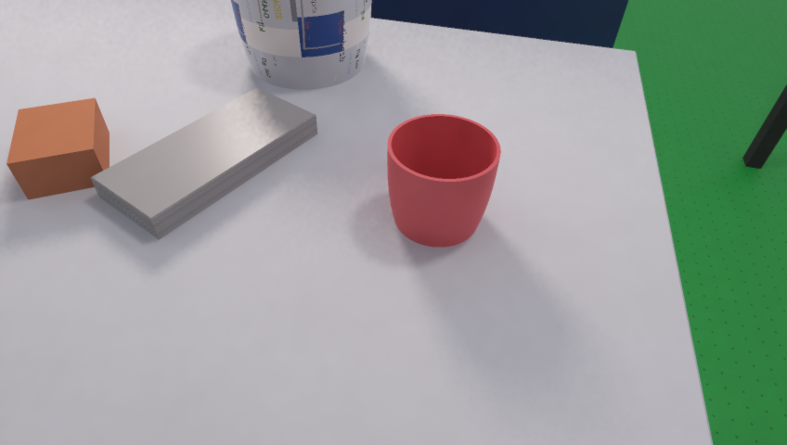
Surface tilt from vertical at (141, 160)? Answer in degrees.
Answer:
about 90°
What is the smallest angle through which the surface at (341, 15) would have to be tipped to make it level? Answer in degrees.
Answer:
about 88°
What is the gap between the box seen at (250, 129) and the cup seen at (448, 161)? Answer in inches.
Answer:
about 4.1 in
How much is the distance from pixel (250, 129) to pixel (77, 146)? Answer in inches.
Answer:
about 4.9 in
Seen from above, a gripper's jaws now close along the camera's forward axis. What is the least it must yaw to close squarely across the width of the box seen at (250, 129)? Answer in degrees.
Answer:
about 54°
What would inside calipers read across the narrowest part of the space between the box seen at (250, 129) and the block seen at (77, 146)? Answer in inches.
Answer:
about 0.4 in
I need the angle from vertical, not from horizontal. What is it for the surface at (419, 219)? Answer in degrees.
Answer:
about 6°
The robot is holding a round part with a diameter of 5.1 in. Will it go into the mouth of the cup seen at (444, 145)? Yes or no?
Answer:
no
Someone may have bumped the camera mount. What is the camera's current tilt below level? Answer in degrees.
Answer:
about 44°
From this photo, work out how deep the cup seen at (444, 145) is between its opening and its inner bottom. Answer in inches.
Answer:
about 2.4 in
